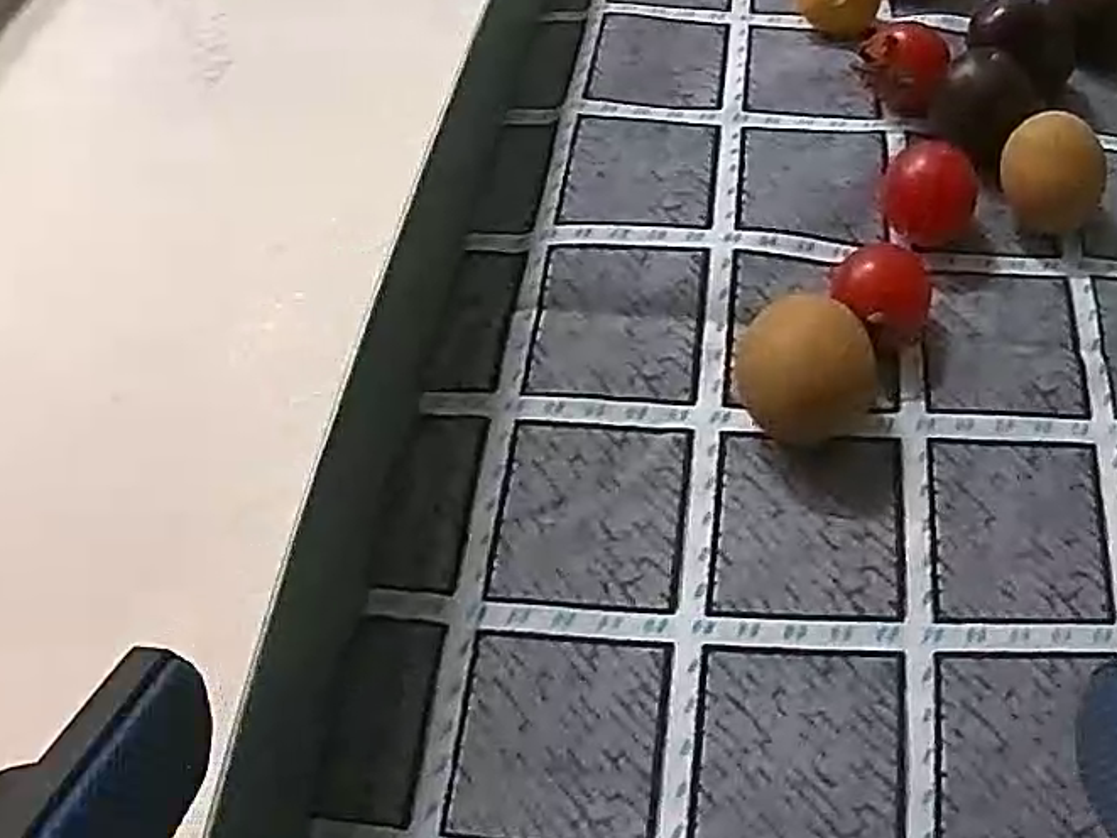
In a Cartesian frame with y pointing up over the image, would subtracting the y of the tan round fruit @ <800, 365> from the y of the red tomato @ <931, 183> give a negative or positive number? Positive
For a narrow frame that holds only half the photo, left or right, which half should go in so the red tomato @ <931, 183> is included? Right
